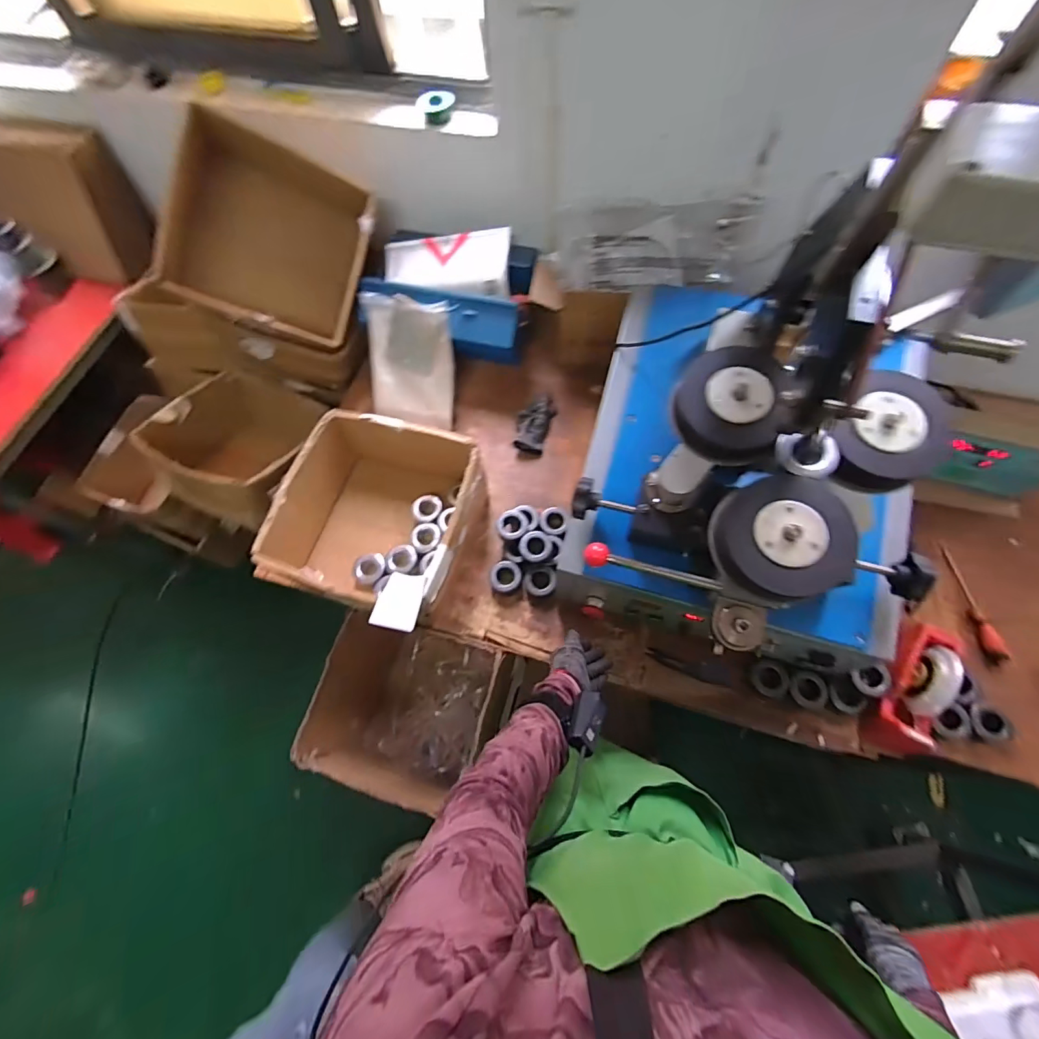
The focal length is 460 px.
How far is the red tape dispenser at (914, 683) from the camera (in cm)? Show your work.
Edge pixels: (941, 628), (890, 753)
Physical size ≈ 21.9 cm
Apparent size = √((941 − 890)² + (753 − 628)²) = 135 px
Depth = focal length × physical size / apparent size = 460 × 21.9 / 135 = 74.6 cm
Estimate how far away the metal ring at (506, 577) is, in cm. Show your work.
Edge pixels: (505, 559), (505, 596)
Physical size ≈ 7.2 cm
Apparent size = 596 − 559 = 37 px
Depth = focal length × physical size / apparent size = 460 × 7.2 / 37 = 89.5 cm
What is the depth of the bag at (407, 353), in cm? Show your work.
Edge pixels: (403, 295), (420, 425)
Physical size ≈ 28.6 cm
Apparent size = √((420 − 403)² + (425 − 295)²) = 131 px
Depth = focal length × physical size / apparent size = 460 × 28.6 / 131 = 100.4 cm
